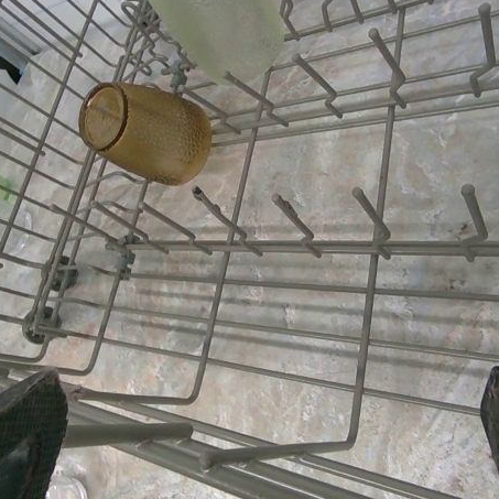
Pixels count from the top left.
Question: Consider the dish rack at (370, 301). Is the amber cup at (147, 132) to its right or its left in the image?
Answer: left

Question: If the camera-carrying gripper advances 7 cm, do the fingertips travel past the point even with the dish rack at (370, 301)?
Answer: no

Question: The dish rack at (370, 301) is the destination. Which way should the pale green cup at (216, 14) be pushed: left or right?
Answer: right

Question: In the camera frame, which vertical direction should the end effector take to avoid the pale green cup at (216, 14): down or up?
Answer: down

Question: In the image, is the amber cup at (147, 132) up or down from the dish rack at (370, 301)?
Answer: up

